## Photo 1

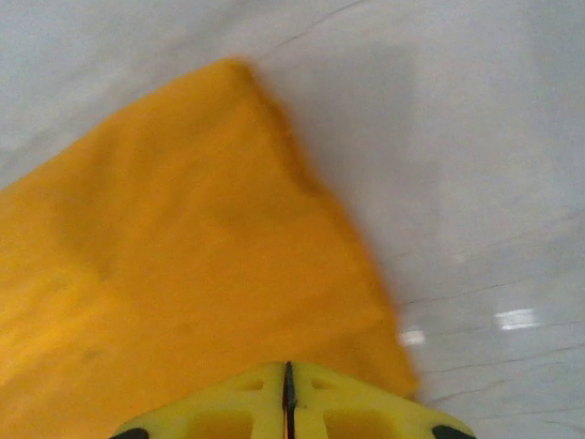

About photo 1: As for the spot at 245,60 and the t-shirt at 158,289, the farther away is the t-shirt at 158,289.
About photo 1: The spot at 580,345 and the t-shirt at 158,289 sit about 5 inches from each other.
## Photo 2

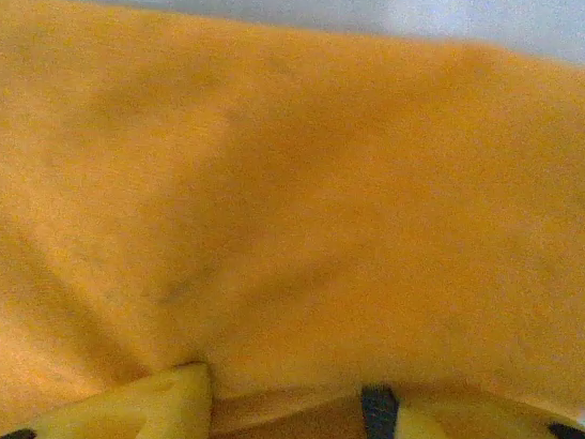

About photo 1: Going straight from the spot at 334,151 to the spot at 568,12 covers 3 inches.
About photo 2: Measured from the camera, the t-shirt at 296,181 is 3 inches away.
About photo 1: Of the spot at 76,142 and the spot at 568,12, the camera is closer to the spot at 568,12.
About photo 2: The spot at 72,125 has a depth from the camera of 3 inches.
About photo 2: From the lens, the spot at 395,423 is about 3 inches away.
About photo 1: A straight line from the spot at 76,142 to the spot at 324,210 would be 3 inches long.
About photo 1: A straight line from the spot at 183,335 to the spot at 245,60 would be 4 inches long.
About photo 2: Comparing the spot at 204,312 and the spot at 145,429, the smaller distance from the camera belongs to the spot at 145,429.
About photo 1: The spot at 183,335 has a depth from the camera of 6 inches.
